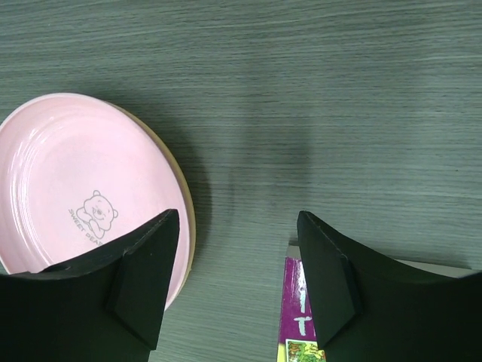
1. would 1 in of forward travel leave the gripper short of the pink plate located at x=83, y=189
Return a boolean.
True
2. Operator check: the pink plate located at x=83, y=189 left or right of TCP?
Left, no doubt.
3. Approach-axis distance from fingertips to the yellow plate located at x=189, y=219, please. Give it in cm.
3.1 cm forward.
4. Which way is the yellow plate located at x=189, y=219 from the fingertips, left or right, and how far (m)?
Estimate: 0.035 m left.
